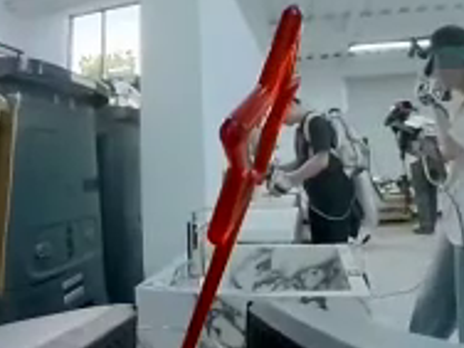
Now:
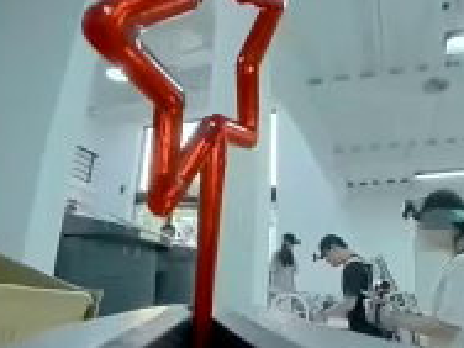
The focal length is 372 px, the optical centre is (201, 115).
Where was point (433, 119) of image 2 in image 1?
out of view
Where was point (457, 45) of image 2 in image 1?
out of view
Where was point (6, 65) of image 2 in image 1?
out of view
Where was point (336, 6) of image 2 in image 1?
out of view
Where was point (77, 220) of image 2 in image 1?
out of view
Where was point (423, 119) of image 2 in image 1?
out of view
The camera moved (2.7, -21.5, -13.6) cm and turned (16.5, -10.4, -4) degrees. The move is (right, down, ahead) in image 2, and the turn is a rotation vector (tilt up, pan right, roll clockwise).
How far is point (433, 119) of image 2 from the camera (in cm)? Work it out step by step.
Match in image 1: out of view, so can't triangulate
Depth: about 369.1 cm
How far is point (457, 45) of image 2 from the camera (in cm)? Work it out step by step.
Match in image 1: out of view, so can't triangulate
Depth: about 206.1 cm
